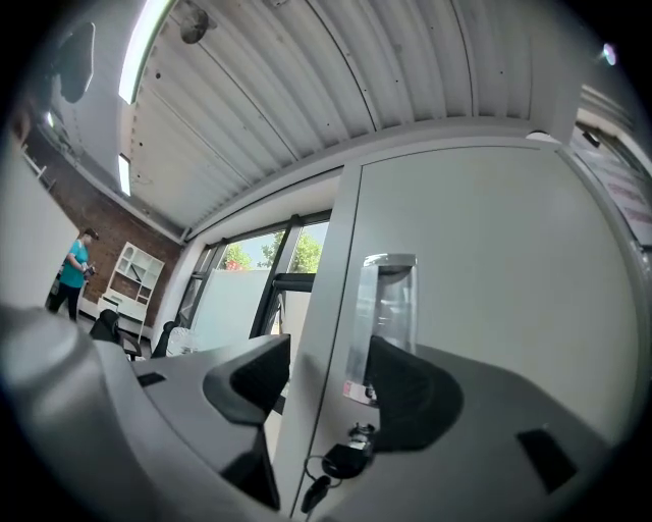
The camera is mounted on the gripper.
What's the depth of the point at (x=335, y=191) in this frame? (Unit: centimetres) Answer: about 116.4 cm
How far from the camera would you say the point at (x=380, y=159) is? (Unit: centimetres) Answer: about 18.4 cm
Depth comparison between the point at (x=356, y=318) and the point at (x=351, y=172): which is farther? Answer: the point at (x=351, y=172)
From the camera, how far is the point at (x=261, y=176)? (Unit: centimetres) Answer: about 149.1 cm
The point at (x=260, y=236) is how far from the camera? (Unit: centimetres) Answer: about 185.3 cm
Please tell me the depth of the point at (x=228, y=201) as seen from the camera. (Unit: centimetres) Answer: about 189.2 cm
